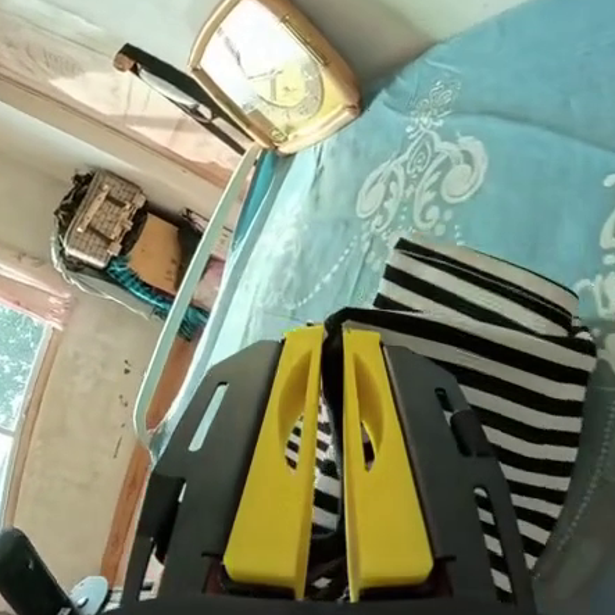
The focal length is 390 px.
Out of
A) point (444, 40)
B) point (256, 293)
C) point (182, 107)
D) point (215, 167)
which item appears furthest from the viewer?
point (215, 167)

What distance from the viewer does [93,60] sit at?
1.346 m

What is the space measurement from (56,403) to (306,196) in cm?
326.4

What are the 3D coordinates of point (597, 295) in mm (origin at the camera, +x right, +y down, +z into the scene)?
(256, -16, 286)

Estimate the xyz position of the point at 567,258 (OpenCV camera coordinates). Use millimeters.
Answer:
(251, -52, 325)

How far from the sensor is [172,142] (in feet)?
6.393

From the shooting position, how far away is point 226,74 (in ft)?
3.277

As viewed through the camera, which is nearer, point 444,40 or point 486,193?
point 486,193

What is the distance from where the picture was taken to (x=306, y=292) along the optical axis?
73.3 centimetres

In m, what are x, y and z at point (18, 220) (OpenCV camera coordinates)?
(-2.381, -0.761, 2.686)

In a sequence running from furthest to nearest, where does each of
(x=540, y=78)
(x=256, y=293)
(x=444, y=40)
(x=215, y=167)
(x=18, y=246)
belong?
(x=18, y=246)
(x=215, y=167)
(x=256, y=293)
(x=444, y=40)
(x=540, y=78)

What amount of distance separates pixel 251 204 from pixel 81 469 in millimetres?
3329

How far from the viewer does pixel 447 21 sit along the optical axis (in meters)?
0.649

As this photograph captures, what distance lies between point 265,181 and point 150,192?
1645 mm

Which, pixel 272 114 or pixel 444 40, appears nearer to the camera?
pixel 444 40

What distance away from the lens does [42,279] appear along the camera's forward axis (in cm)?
277.9

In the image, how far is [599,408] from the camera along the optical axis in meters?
0.240

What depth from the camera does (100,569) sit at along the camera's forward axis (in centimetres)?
313.2

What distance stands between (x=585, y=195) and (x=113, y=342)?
3.559 meters

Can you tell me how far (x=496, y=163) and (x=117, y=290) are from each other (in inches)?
106.36

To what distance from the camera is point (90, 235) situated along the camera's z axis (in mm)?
2282

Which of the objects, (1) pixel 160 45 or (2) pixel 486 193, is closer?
(2) pixel 486 193

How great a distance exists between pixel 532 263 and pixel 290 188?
77.6 centimetres
